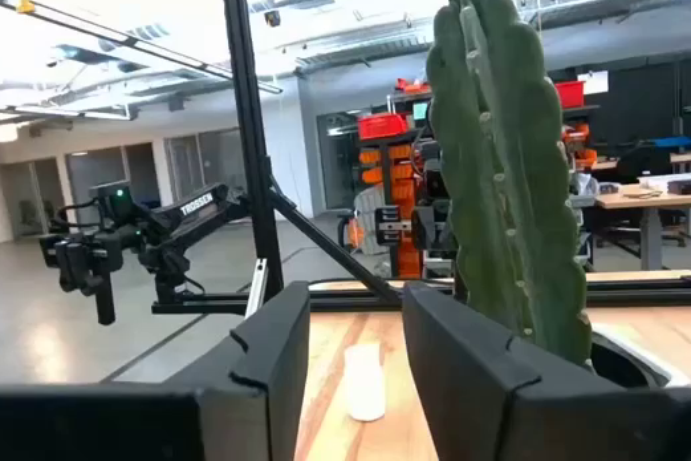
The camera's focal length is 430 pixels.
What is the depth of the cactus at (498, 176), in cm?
22.0
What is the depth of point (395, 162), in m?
2.54
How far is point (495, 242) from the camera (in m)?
0.24
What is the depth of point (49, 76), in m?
4.74
